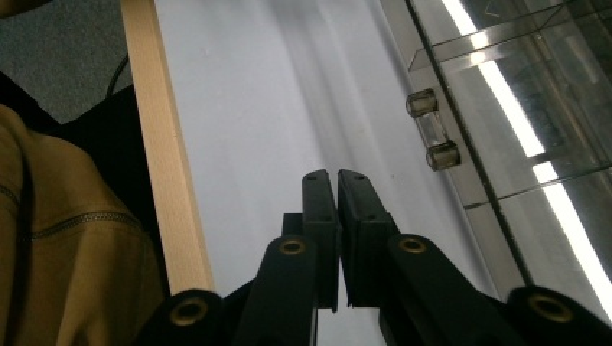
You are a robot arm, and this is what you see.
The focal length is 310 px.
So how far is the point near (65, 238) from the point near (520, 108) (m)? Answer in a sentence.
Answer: The point near (65, 238) and the point near (520, 108) sit about 0.340m from each other.
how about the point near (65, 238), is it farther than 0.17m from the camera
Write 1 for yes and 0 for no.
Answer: 1
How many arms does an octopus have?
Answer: An octopus has eight arms.
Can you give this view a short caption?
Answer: Black gripper above a wood-edged white surface
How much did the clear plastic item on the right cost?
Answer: I can't tell its price from a photo.
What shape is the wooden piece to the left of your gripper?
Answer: It's a long, straight strip.
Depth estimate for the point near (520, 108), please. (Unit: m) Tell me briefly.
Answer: The depth of the point near (520, 108) is 0.212m.
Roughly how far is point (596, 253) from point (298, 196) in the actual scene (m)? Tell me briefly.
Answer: Point (596, 253) and point (298, 196) sit about 0.184m from each other.
